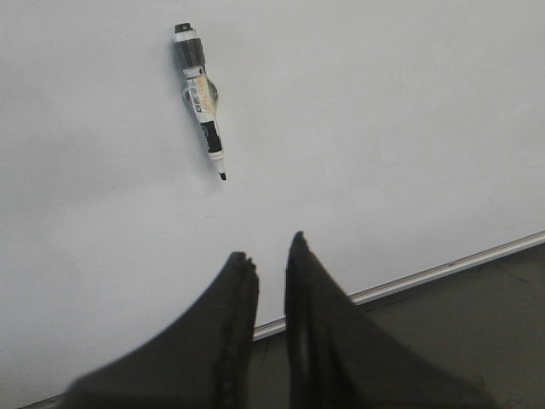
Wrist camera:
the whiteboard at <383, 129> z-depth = 17 in
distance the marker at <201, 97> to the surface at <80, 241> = 7 in
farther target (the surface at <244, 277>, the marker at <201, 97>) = the marker at <201, 97>
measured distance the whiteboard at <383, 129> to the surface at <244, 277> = 14 in
